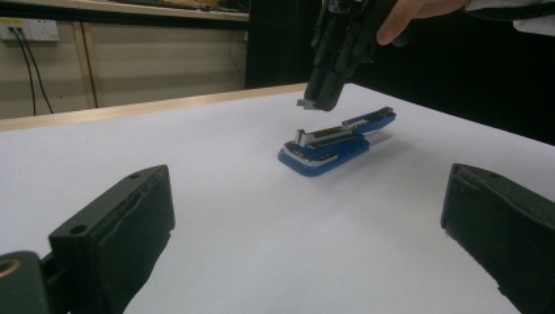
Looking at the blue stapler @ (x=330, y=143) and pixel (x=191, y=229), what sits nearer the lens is pixel (x=191, y=229).
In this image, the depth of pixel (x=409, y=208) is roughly 11.1 inches.
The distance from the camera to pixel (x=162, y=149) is 12.6 inches.
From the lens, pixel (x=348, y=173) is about 12.9 inches away.
